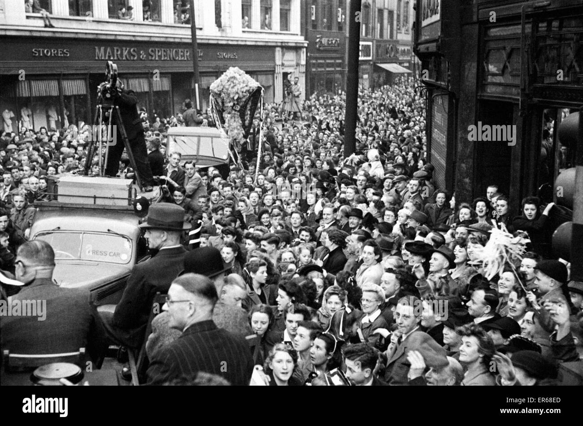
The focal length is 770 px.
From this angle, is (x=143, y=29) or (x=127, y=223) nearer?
(x=127, y=223)

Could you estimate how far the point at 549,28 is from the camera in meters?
10.4

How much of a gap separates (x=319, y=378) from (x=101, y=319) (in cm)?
166

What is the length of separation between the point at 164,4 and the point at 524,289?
25.4 meters

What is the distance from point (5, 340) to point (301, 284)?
3047mm

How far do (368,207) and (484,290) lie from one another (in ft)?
17.9

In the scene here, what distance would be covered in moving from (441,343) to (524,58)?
5.66 metres

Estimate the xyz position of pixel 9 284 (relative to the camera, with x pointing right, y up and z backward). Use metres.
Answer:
(-2.41, -0.62, -6.57)

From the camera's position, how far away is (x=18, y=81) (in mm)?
24656

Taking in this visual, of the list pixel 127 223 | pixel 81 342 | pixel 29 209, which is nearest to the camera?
pixel 81 342

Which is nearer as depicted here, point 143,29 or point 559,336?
point 559,336

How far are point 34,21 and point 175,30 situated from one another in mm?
7051

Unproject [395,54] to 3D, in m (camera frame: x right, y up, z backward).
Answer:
(7.41, 11.28, -54.75)

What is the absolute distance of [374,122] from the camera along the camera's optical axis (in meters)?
30.0

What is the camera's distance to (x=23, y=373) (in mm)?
5012

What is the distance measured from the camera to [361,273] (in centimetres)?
845

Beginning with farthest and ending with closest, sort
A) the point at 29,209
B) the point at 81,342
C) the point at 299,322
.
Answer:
1. the point at 29,209
2. the point at 299,322
3. the point at 81,342

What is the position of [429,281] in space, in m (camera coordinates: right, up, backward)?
(1.40, -0.70, -7.78)

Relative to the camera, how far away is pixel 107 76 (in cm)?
1083

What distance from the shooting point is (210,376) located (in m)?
4.43

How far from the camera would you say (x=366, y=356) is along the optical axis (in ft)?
18.0

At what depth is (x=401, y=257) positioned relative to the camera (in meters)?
8.91

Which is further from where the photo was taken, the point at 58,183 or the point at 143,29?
the point at 143,29
